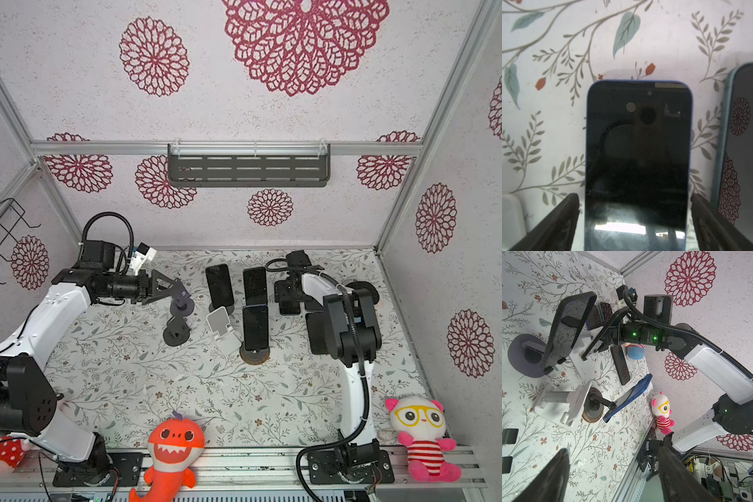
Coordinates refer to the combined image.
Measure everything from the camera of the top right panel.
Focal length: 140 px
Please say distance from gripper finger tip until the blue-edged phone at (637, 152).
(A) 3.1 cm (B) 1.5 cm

(A)

